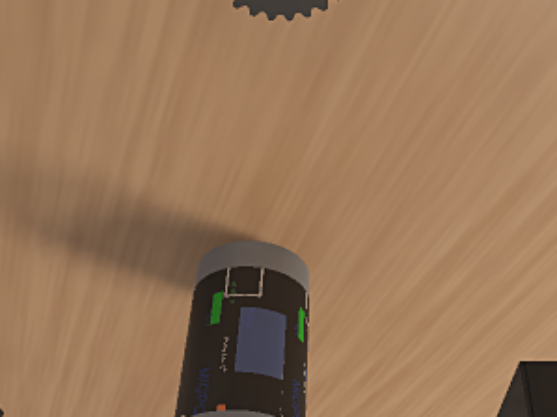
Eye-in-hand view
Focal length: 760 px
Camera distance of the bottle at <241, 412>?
~12.0 in
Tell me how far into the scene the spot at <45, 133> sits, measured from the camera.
~12.4 in
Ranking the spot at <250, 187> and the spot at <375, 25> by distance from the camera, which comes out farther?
the spot at <250, 187>
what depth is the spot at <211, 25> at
~10.6 in
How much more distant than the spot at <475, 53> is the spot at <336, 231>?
~3.2 in
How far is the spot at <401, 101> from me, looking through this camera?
~11.4 in
